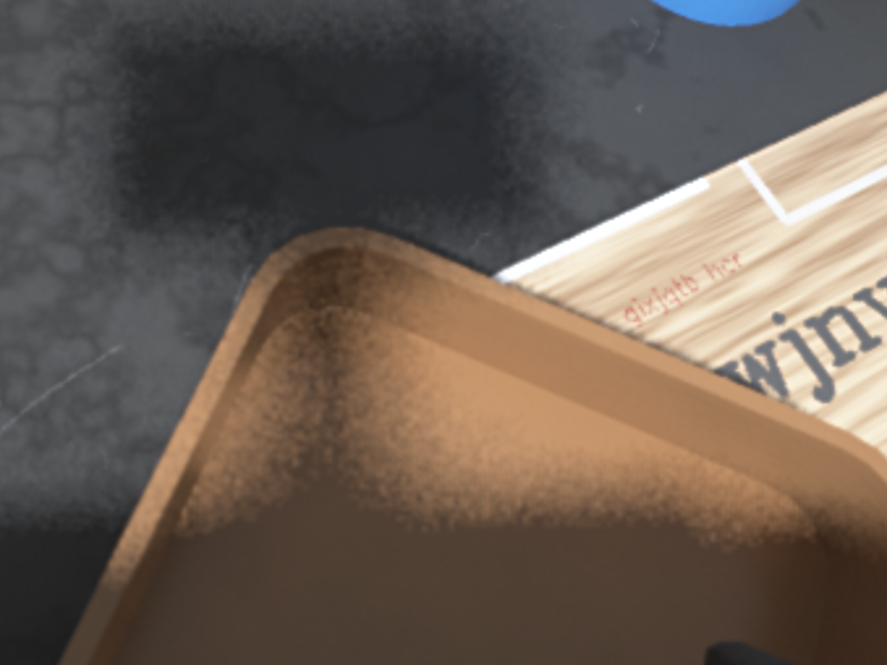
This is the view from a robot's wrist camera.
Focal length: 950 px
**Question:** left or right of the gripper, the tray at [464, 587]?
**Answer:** Right

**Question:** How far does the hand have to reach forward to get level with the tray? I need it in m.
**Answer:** 0.017 m

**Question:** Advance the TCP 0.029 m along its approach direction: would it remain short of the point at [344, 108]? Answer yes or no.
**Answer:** Yes

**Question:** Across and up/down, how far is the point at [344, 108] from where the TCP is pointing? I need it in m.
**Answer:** Right 0.004 m, up 0.074 m

